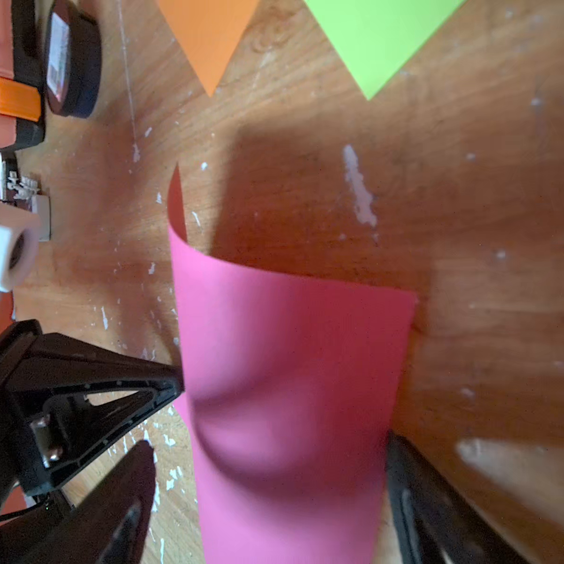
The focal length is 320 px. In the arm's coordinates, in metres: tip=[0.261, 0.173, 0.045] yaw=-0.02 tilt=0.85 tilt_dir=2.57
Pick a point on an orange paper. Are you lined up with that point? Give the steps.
Orange paper: at (209, 24)
Going straight down, the gripper lands at: (335, 415)
Error right in the picture ≈ -0.073 m
Error up in the picture ≈ 0.164 m
Picture right, in the arm's axes = (cos(yaw), sin(yaw)) = (cos(-0.02), sin(-0.02)) = (1.000, -0.020)
Picture up, in the arm's axes = (-sin(yaw), cos(yaw)) = (0.020, 1.000)
Move = error right × picture right + error up × picture up = -0.073 × (1.000, -0.020) + 0.164 × (0.020, 1.000) = (-0.070, 0.165) m
Goal = tip + move = (0.261, 0.173) + (-0.070, 0.165) = (0.191, 0.338) m
Length of the move = √((-0.070)² + 0.165²) = 0.179 m
Lined up (within 0.02 m)? 0.179 ≥ 0.02, so no
